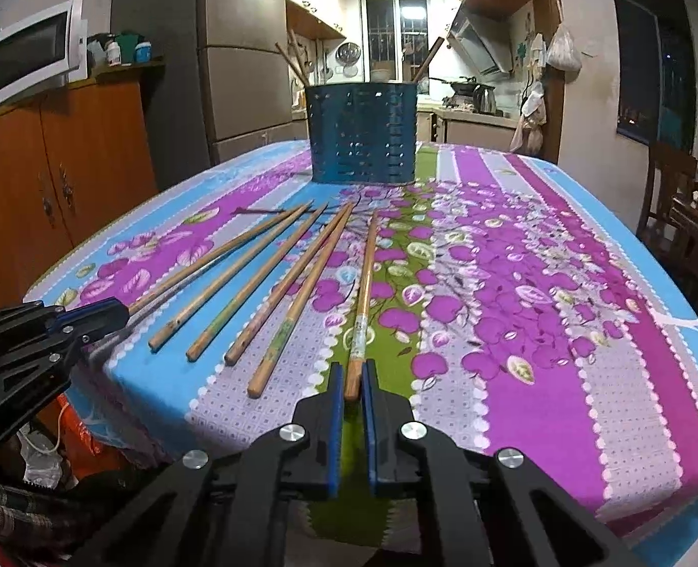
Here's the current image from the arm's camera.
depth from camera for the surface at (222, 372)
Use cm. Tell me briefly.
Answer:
15.3 cm.
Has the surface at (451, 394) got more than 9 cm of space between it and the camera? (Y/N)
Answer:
Y
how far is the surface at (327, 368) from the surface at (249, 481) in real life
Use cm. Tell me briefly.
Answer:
Roughly 9.8 cm.
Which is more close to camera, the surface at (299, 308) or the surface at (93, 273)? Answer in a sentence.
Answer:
It's the surface at (299, 308).
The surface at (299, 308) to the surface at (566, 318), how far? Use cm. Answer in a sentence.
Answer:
It comes to 17.7 cm.
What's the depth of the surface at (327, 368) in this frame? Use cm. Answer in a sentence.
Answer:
The camera is 15.4 cm from the surface at (327, 368).
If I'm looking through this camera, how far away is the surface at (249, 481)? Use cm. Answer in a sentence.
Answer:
It's roughly 5.6 cm from the lens.
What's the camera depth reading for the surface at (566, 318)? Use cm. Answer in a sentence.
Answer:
Its depth is about 17.1 cm.
